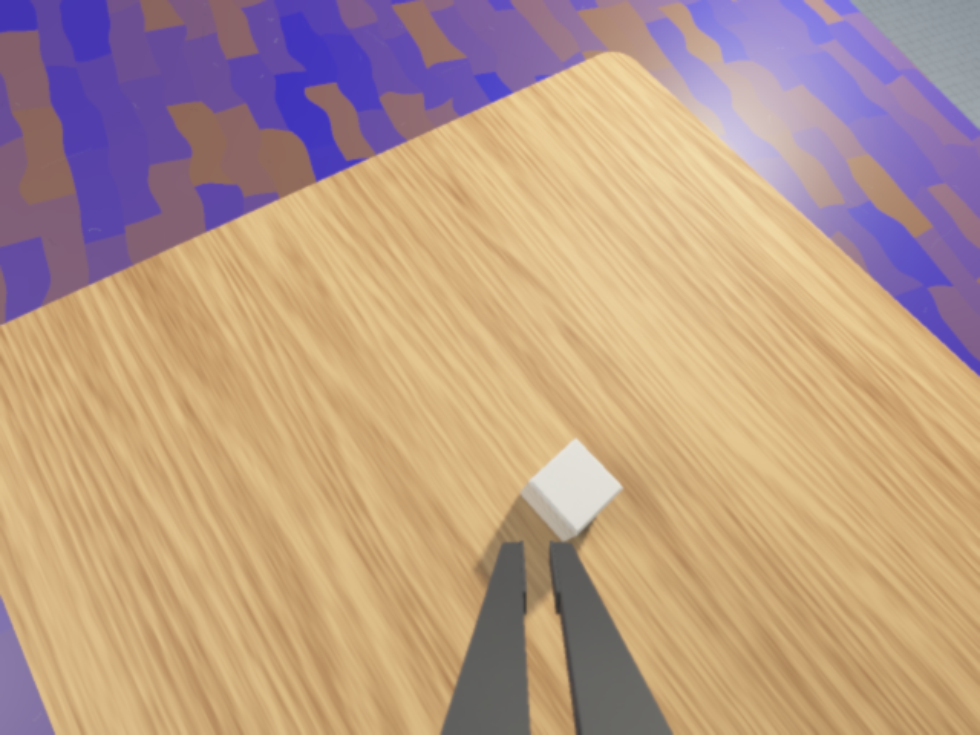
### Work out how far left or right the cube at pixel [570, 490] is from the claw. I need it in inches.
Right by 0.5 inches

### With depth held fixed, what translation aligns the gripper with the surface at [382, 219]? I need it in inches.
Left by 2.5 inches and up by 3.1 inches

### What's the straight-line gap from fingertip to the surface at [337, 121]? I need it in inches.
8.8 inches

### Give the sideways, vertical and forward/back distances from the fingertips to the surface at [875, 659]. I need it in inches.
Right by 4.8 inches, down by 2.4 inches and forward by 0.8 inches

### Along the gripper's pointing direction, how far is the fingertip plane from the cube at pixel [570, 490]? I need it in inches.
1.2 inches

